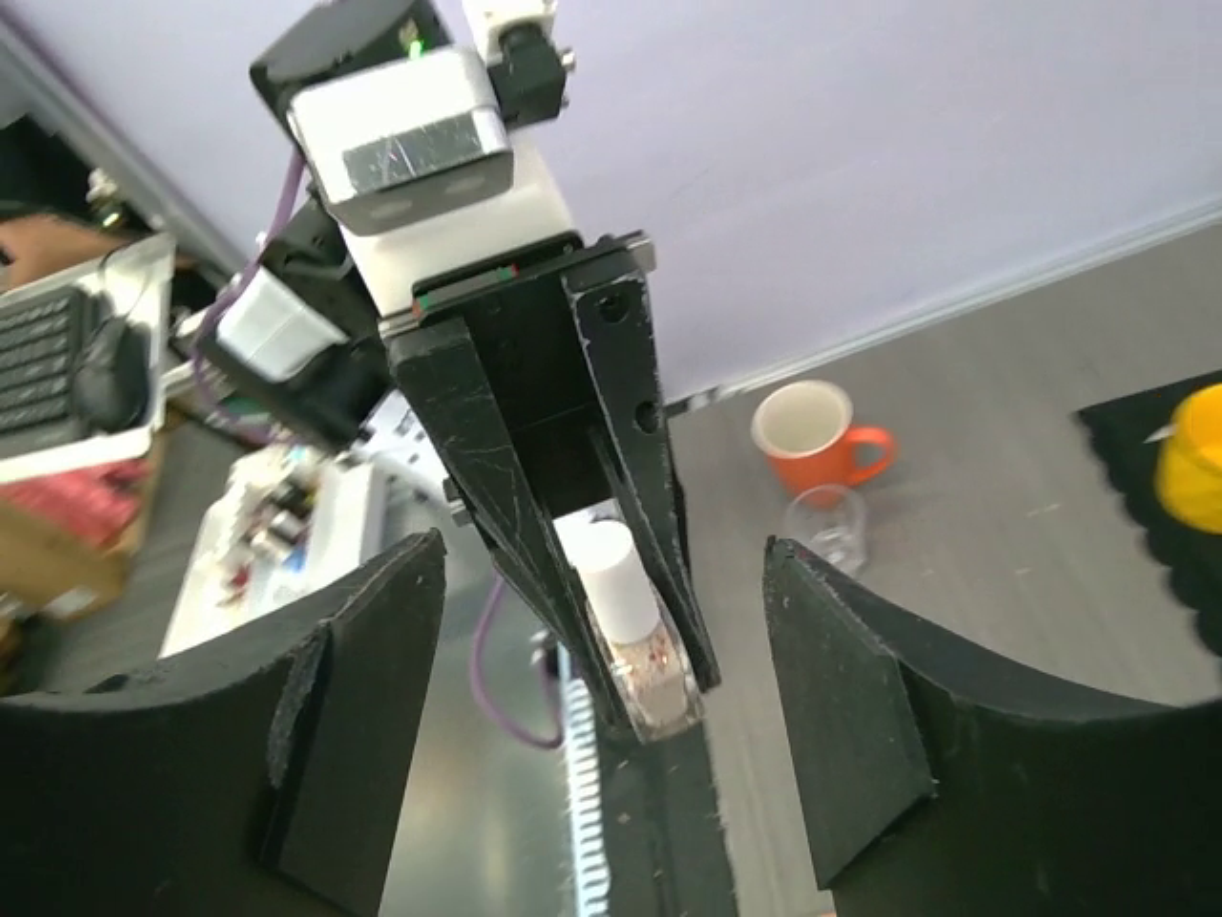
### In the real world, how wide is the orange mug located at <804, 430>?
114 mm

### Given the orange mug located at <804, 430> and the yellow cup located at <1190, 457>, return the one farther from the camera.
The orange mug

